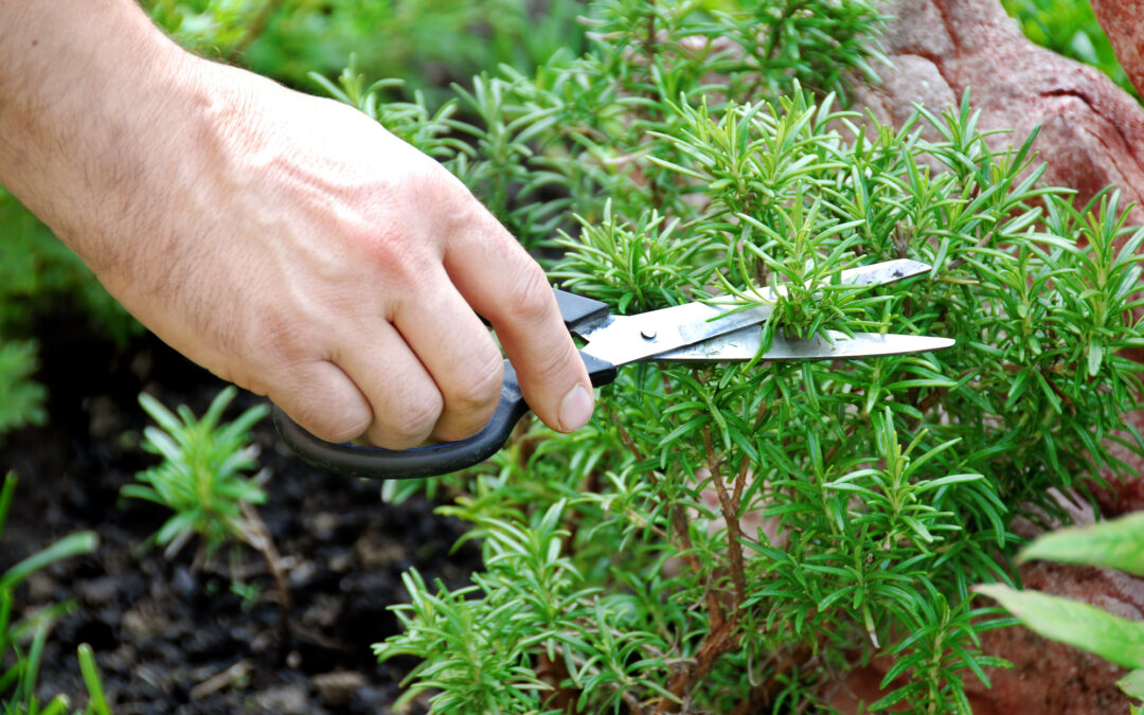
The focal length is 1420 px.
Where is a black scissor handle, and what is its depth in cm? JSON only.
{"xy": [429, 453], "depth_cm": 40.6}
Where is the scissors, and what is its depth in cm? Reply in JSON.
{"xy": [621, 351], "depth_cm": 40.6}
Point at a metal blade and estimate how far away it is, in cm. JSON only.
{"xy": [711, 317], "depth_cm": 39.4}
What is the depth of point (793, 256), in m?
0.38
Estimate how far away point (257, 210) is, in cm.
39.2
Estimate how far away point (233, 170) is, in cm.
39.3
